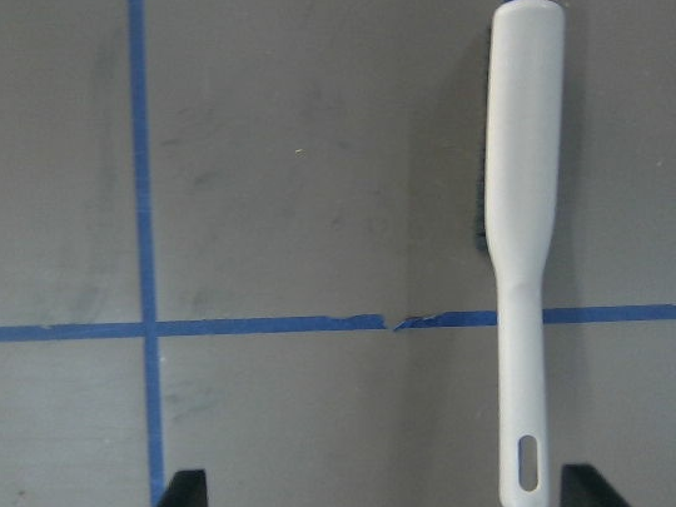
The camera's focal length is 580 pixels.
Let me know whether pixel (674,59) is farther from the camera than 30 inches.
No.
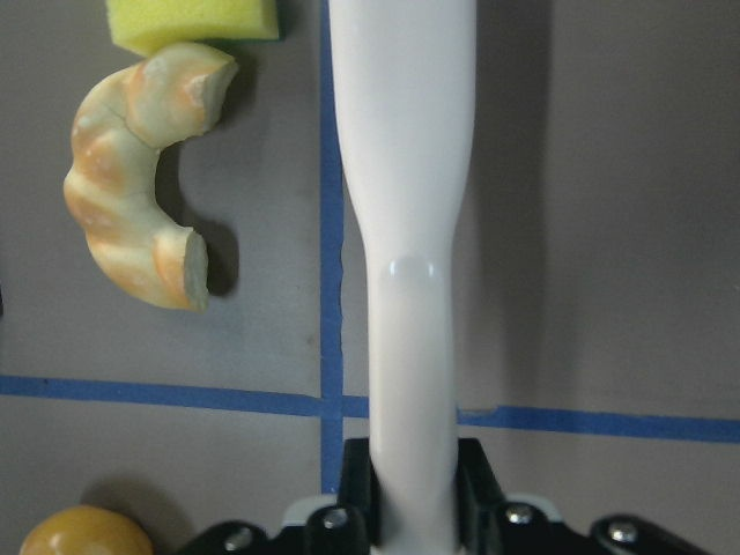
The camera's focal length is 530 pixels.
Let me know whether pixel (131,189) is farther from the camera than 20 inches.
No.
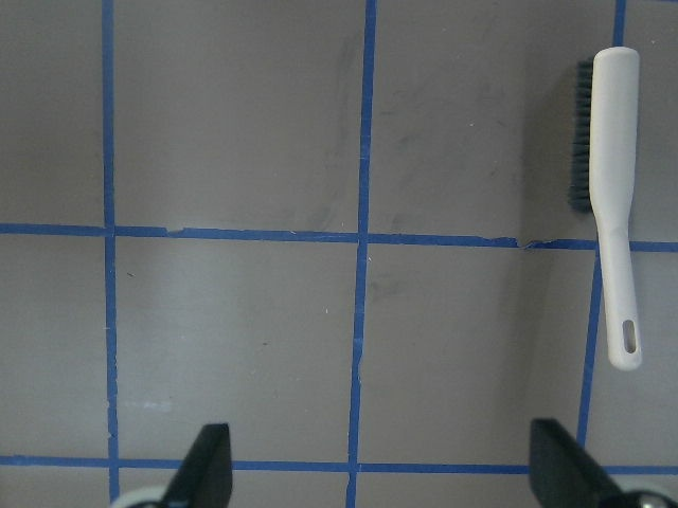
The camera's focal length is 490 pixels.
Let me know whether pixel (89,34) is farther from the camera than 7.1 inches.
Yes.
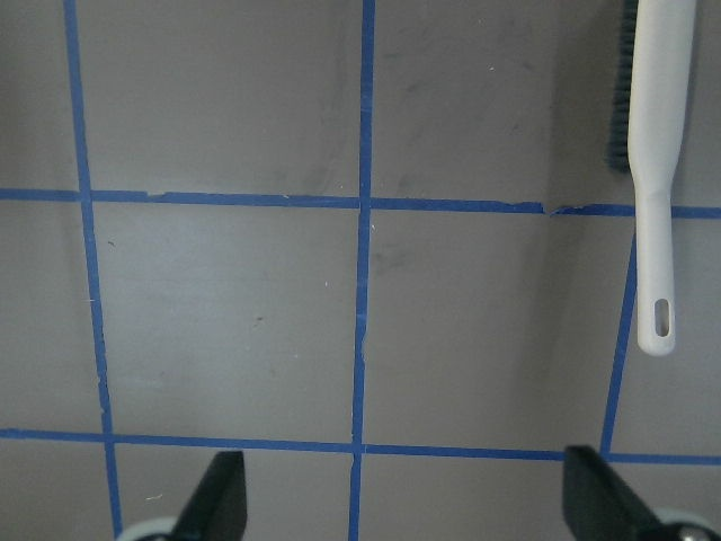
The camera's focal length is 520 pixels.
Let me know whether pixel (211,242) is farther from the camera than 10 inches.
Yes.
